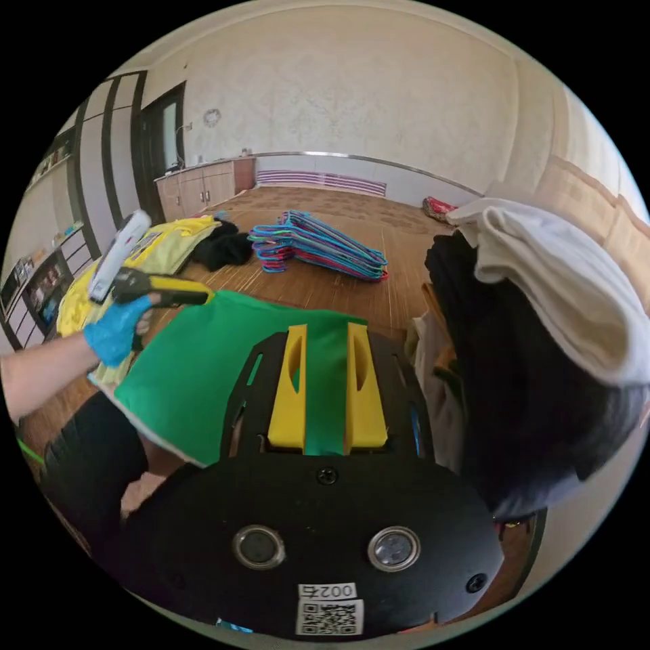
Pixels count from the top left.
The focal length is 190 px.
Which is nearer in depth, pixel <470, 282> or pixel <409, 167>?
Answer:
pixel <470, 282>
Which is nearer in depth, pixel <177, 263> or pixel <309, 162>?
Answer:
pixel <177, 263>
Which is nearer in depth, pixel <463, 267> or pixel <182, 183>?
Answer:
pixel <463, 267>
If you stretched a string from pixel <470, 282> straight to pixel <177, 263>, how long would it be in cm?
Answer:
77.6 cm
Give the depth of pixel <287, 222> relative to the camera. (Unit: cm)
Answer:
56.6 cm
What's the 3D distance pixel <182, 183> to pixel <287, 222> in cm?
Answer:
232.0 cm
